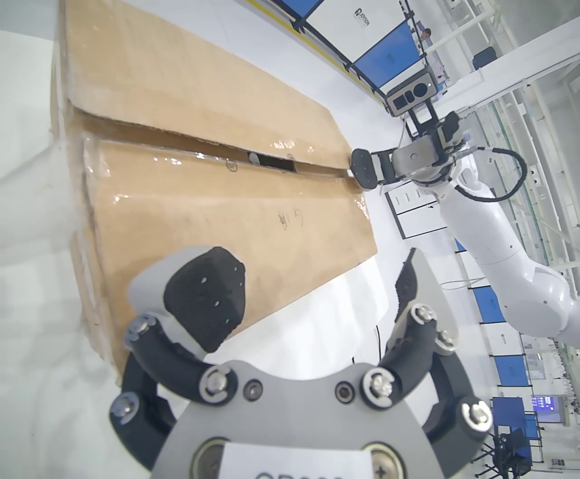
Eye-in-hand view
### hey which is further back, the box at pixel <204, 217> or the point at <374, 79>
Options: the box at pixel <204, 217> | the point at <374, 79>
the point at <374, 79>

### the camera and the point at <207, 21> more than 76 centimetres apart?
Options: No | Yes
Yes

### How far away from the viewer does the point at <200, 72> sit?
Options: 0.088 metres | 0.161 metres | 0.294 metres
0.161 metres

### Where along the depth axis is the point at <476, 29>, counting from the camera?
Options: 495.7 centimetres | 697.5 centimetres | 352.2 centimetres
352.2 centimetres

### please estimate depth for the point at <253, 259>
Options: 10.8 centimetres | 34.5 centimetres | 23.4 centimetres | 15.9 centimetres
15.9 centimetres

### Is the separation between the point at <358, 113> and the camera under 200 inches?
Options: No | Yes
Yes

